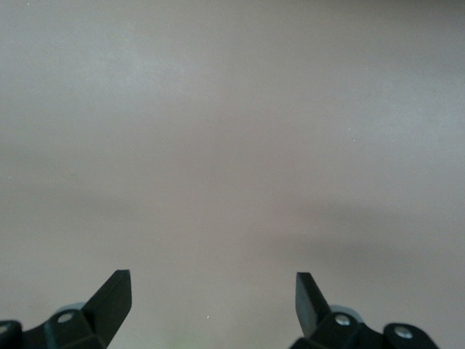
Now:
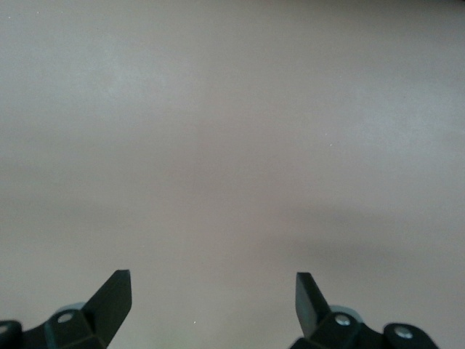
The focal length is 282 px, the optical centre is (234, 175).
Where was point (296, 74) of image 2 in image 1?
[320, 65]
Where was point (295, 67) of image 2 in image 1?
[319, 58]
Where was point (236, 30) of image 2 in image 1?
[259, 18]
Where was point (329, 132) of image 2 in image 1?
[352, 127]
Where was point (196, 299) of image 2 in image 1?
[210, 293]
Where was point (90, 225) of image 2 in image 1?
[105, 216]
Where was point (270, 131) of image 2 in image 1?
[291, 125]
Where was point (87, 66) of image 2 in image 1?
[105, 54]
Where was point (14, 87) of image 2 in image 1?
[32, 75]
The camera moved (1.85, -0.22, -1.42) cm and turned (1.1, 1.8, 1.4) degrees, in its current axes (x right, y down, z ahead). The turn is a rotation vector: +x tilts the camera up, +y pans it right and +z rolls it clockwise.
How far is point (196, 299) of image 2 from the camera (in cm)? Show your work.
In image 1: (210, 293)
Lens distortion: small
With the camera's turn undone = (210, 293) rotated by (-1.1, -1.8, -1.4) degrees = (204, 300)
Parallax in x = 204 − 196 = 8 px, too small to triangulate
Estimated depth ≈ 61.2 cm
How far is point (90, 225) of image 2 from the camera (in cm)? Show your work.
In image 1: (105, 216)
Lens distortion: small
With the camera's turn undone = (105, 216) rotated by (-1.1, -1.8, -1.4) degrees = (95, 226)
Parallax in x = 95 − 90 = 5 px, too small to triangulate
Estimated depth ≈ 58.7 cm
